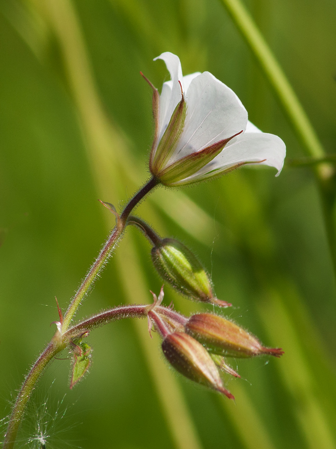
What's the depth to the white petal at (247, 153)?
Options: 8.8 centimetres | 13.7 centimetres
8.8 centimetres

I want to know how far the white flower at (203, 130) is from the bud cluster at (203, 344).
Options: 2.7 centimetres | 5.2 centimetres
2.7 centimetres

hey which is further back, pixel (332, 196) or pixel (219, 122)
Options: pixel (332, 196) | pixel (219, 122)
pixel (332, 196)

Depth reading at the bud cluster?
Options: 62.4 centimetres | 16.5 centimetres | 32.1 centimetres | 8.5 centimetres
8.5 centimetres

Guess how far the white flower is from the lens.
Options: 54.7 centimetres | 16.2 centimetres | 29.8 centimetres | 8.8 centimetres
8.8 centimetres

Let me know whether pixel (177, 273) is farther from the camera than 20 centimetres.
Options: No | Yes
No

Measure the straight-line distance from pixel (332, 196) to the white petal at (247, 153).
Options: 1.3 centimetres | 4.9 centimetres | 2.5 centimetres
2.5 centimetres

